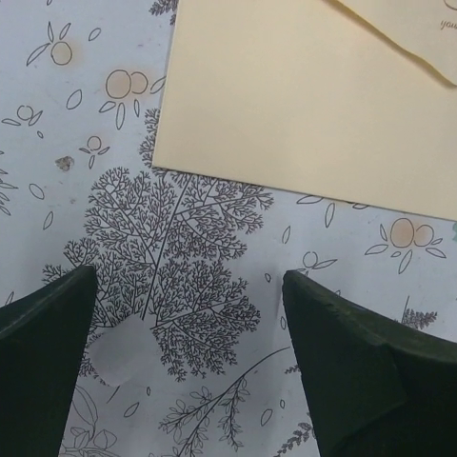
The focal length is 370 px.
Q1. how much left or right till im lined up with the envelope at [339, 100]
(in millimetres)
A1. About 60 millimetres to the right.

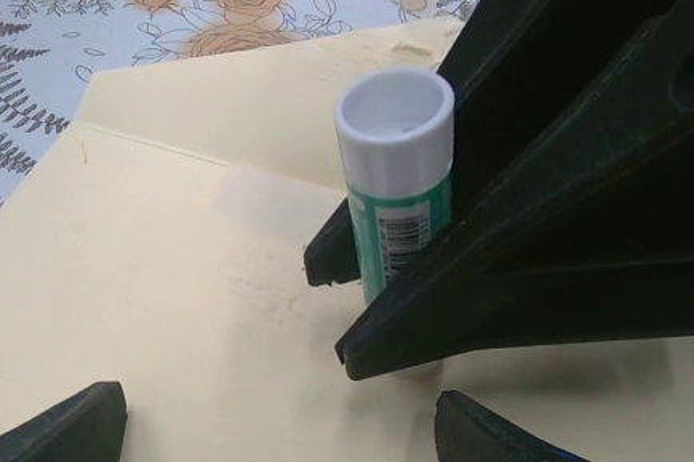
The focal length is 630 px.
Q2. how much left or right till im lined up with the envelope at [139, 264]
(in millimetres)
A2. About 39 millimetres to the left.

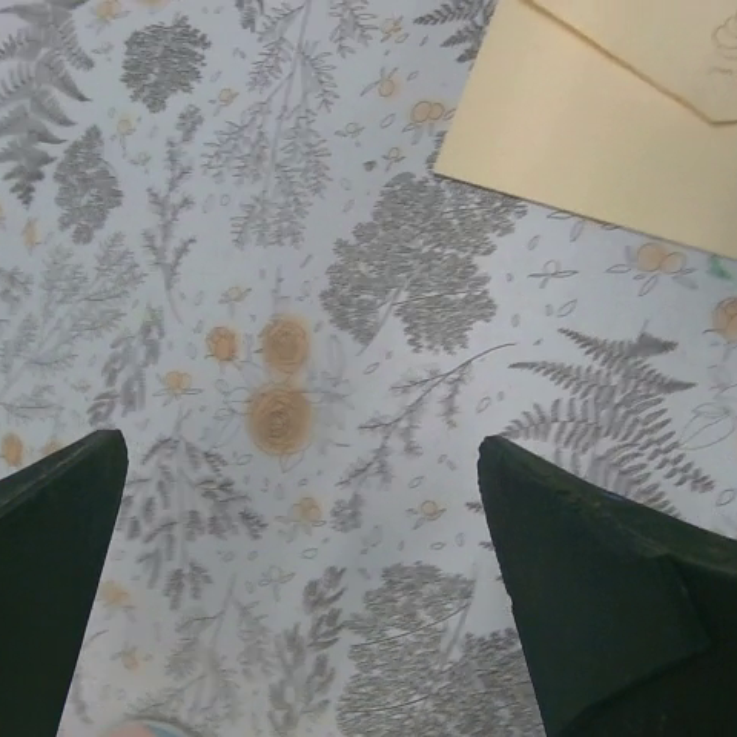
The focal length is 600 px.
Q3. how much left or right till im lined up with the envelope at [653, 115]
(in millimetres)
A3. About 157 millimetres to the right.

